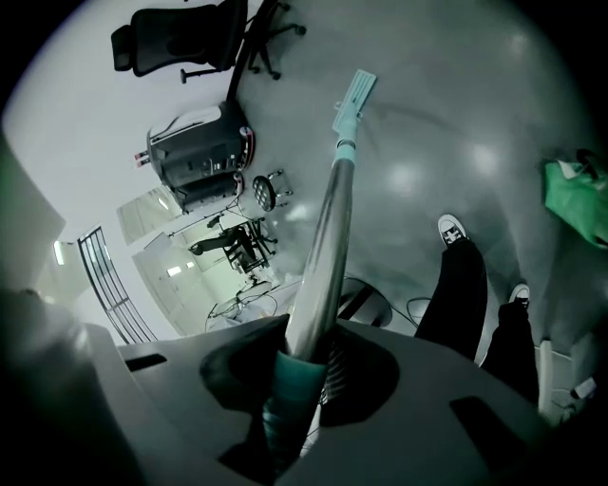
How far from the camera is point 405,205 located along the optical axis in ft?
2.026

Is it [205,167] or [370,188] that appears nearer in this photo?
[370,188]

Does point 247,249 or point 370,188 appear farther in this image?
point 247,249

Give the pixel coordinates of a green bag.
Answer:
[579, 194]

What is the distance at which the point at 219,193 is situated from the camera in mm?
1981

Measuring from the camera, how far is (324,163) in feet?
2.827

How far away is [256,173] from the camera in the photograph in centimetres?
161.5

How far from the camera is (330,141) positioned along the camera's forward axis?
752 millimetres

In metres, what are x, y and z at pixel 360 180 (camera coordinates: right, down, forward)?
(0.316, -0.353, 0.742)

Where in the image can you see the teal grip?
(289, 399)

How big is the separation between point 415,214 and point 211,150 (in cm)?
172.7

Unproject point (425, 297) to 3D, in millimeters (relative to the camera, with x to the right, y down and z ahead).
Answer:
(757, 343, 712)

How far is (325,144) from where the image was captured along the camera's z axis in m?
0.784

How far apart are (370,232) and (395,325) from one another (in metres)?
0.855

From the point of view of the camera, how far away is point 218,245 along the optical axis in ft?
6.203

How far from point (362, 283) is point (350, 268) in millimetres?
163

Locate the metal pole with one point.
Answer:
[320,248]

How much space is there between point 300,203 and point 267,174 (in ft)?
1.845

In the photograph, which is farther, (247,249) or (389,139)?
(247,249)

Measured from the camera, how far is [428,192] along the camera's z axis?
0.503 meters
